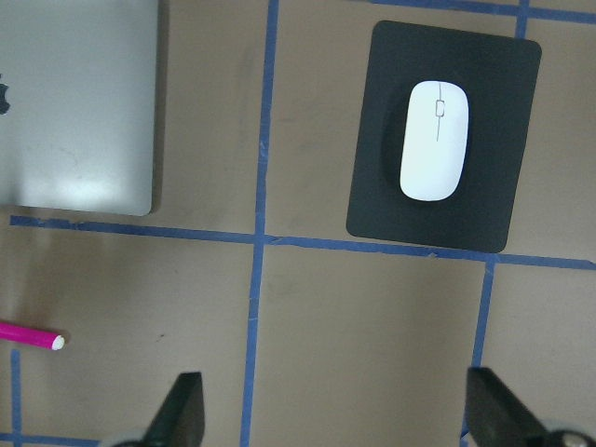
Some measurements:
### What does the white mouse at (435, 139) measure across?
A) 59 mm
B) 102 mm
A

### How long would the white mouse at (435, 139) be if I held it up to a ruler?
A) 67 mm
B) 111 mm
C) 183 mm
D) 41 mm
B

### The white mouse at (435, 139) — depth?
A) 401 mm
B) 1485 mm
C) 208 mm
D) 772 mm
A

